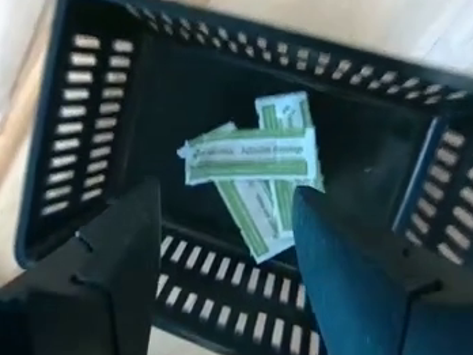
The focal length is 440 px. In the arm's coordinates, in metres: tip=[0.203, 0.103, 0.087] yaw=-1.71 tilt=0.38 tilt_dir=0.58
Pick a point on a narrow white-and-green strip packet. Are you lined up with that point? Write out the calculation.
Narrow white-and-green strip packet: at (283, 109)
Going straight down, the gripper lands at: (264, 158)
Error right in the image ≈ 0.007 m
Error up in the image ≈ 0.020 m
Image right, in the arm's axes = (cos(yaw), sin(yaw)) = (cos(-1.71), sin(-1.71)) = (-0.139, -0.990)
Image up, in the arm's axes = (-sin(yaw), cos(yaw)) = (0.990, -0.139)
Move = error right · image right + error up · image up = 0.007 · (-0.139, -0.990) + 0.020 · (0.990, -0.139) = (0.019, -0.010) m
New position = tip + move = (0.203, 0.103) + (0.019, -0.010) = (0.222, 0.093) m
Length of the move = √(0.019² + (-0.010)²) = 0.021 m
Lined up (within 0.02 m)? 0.021 ≥ 0.02, so no
